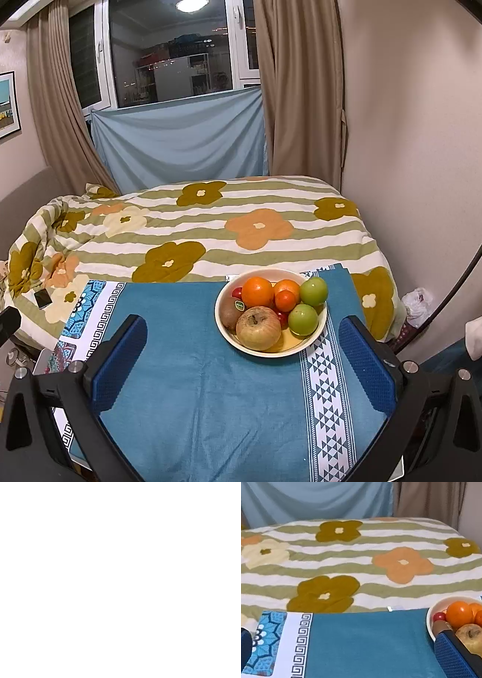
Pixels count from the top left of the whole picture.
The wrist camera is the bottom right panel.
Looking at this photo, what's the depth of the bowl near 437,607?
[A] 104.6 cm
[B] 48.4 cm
B
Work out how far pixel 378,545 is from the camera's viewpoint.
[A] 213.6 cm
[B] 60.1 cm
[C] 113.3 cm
C
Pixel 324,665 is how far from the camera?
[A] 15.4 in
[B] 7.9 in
A
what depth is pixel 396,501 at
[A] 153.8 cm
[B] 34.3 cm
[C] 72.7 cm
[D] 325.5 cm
A
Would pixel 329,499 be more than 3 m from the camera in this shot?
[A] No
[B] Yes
A
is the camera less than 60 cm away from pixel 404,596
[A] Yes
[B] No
B
